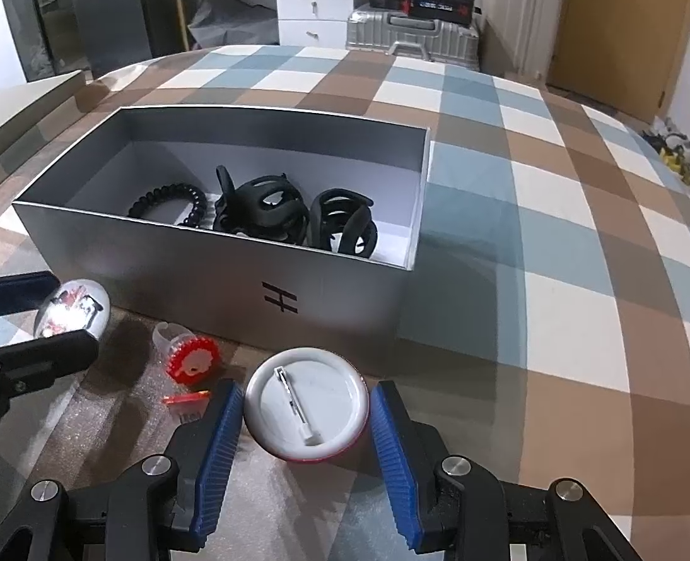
**Question:** Estimate depth: the spot at pixel [366, 545].
**Answer:** The spot at pixel [366, 545] has a depth from the camera of 111 mm.

**Question:** How far away does the spot at pixel [443, 53] sit from the point where this was shot?
**Answer:** The camera is separated from the spot at pixel [443, 53] by 1162 mm.

**Question:** I'd like the distance from the camera to the spot at pixel [266, 126].
**Answer:** The camera sees the spot at pixel [266, 126] at a depth of 187 mm.

**Question:** Is the white badge @ [308, 404] more distant from the camera than 180 mm? Reply YES or NO.
**Answer:** NO.

**Question:** Check whether the spot at pixel [518, 174] lies at a greater depth than the spot at pixel [151, 231]. Reply YES or NO.
**Answer:** YES.

**Question:** How far off is the spot at pixel [366, 545] from the white badge @ [308, 404]?
**Answer:** The white badge @ [308, 404] and the spot at pixel [366, 545] sit about 56 mm from each other.

**Question:** Give the 3D distance separating the spot at pixel [213, 286] and the spot at pixel [151, 231].
**Answer:** Between the spot at pixel [213, 286] and the spot at pixel [151, 231], the distance is 30 mm.

